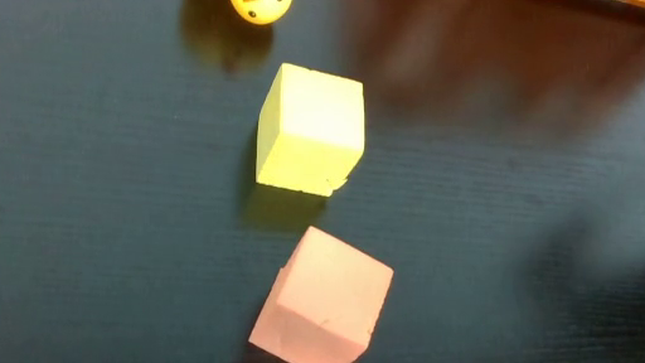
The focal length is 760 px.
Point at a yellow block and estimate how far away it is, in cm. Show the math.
Pixel: (310, 143)
Edges: (300, 191), (323, 73)
Apparent span = √((323 - 300)² + (191 - 73)²) = 120 px
Physical span ≈ 5.0 cm
Depth = focal length × physical span / apparent span = 760 × 5.0 / 120 = 31.7 cm
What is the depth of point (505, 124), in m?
0.405
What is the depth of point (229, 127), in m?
0.342
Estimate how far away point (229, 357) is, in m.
0.293
